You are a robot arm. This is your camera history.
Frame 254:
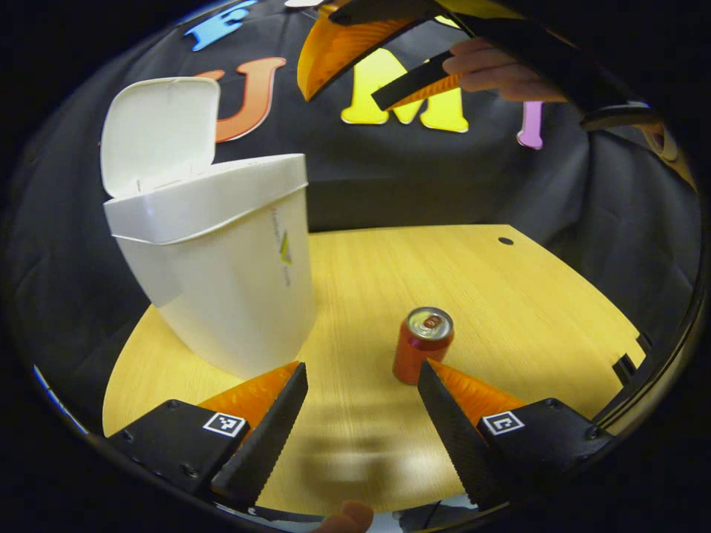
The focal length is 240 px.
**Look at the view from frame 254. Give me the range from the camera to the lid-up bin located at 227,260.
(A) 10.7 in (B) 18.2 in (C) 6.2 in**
C

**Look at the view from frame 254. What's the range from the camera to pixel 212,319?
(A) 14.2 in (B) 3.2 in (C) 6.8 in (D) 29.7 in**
C

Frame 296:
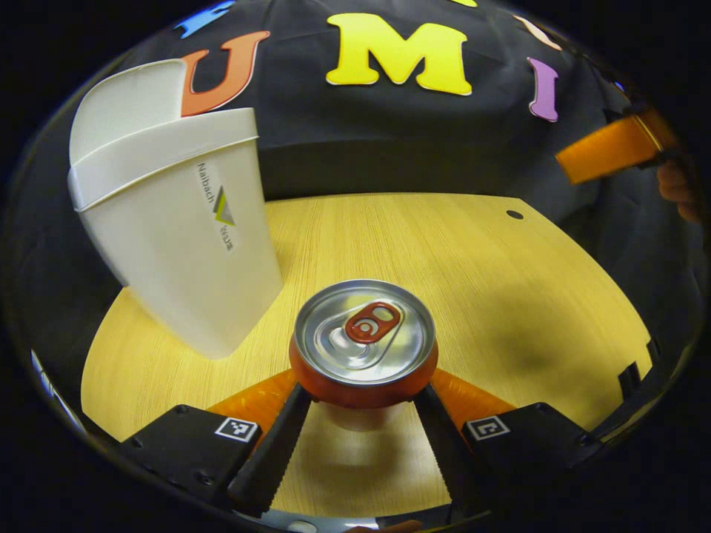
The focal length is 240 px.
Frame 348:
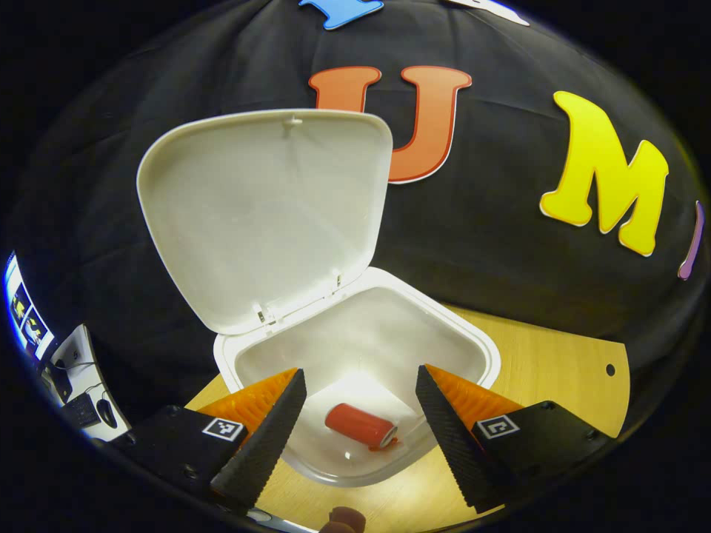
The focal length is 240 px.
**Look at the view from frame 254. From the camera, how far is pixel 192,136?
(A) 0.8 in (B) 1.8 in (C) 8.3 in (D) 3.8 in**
C

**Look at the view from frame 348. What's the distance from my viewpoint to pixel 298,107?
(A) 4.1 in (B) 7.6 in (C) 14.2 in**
C

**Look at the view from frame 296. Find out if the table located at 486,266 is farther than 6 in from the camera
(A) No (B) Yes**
B

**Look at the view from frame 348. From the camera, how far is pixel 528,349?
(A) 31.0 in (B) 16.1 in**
B

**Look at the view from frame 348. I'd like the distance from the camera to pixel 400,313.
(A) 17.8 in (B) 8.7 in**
B

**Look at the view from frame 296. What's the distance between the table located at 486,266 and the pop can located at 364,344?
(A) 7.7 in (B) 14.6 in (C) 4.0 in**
B

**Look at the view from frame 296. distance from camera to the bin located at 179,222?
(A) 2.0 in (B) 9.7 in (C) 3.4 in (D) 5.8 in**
D

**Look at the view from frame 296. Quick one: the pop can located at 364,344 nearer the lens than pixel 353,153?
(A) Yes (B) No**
A

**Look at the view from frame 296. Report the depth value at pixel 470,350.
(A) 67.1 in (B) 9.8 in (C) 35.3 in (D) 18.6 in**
B

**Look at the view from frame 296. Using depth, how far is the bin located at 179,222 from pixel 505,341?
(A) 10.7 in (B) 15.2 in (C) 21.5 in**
B

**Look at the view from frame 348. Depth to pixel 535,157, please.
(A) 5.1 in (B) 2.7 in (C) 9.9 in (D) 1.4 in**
C

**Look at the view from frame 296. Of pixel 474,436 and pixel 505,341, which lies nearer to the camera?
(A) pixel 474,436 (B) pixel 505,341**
A

